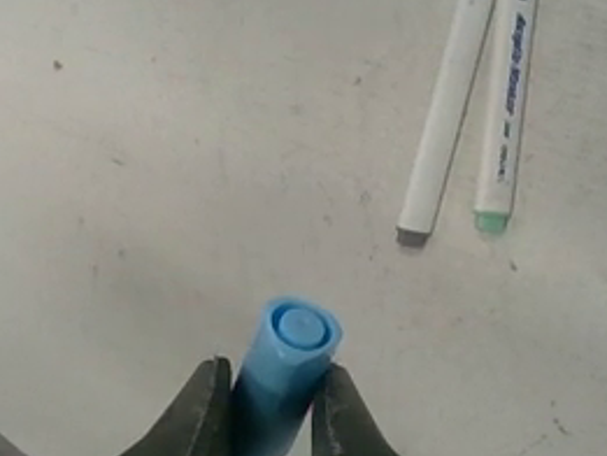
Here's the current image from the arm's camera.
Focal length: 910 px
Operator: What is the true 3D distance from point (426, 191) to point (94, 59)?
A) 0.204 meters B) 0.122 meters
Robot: A
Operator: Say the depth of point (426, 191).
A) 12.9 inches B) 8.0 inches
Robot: A
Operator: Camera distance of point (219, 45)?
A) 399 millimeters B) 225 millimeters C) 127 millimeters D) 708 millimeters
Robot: A
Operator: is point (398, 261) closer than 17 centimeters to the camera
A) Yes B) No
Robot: B
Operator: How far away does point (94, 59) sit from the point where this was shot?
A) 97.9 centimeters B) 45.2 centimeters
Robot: B
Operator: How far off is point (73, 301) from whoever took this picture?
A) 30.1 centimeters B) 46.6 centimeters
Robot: B
